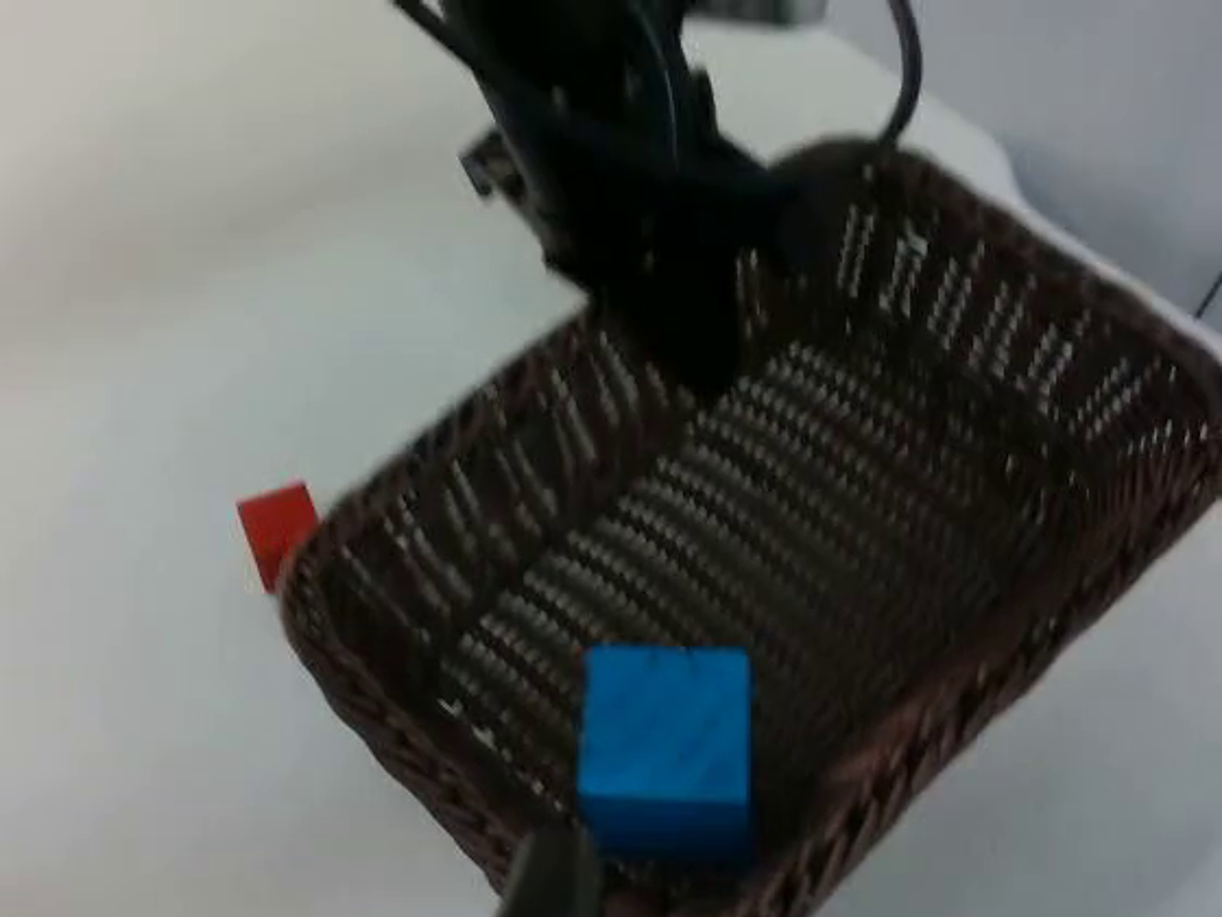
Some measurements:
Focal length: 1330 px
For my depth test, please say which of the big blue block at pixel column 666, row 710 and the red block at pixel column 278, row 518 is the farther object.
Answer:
The red block
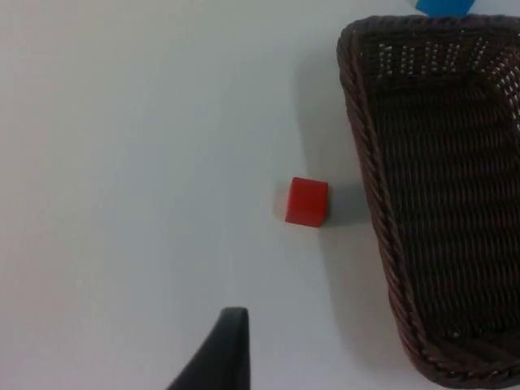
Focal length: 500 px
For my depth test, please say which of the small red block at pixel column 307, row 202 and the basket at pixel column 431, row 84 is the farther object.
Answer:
The basket
